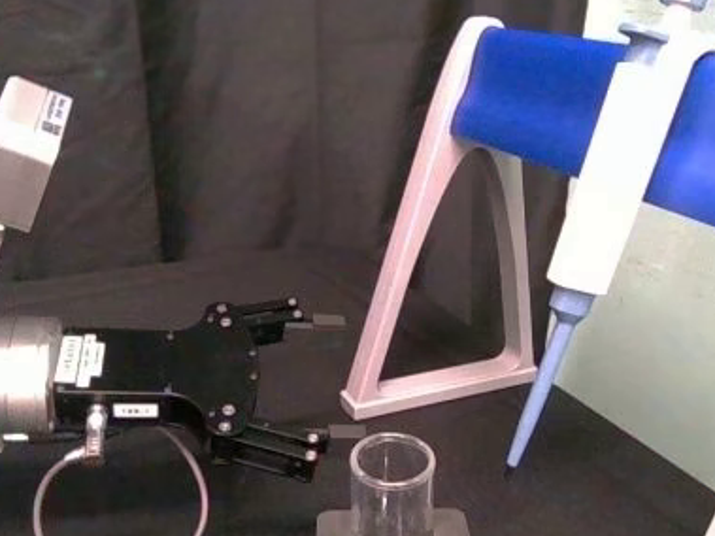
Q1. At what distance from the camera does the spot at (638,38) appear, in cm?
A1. 32.6 cm

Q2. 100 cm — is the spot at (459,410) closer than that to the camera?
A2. Yes

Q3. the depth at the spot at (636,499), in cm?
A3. 47.9 cm

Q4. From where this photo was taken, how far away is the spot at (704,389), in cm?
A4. 83.0 cm

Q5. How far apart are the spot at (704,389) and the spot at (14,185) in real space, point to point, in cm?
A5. 78.0 cm

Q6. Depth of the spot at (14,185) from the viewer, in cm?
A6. 26.2 cm

